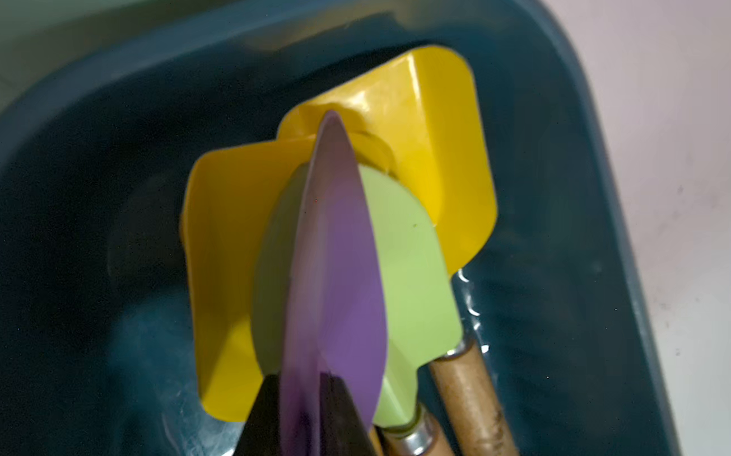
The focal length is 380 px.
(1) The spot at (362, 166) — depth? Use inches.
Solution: 4
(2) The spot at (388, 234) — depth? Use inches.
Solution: 5
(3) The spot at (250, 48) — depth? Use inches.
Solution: 3
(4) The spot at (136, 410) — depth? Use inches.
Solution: 5
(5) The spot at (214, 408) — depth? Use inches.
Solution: 4
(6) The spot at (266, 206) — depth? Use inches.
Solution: 4
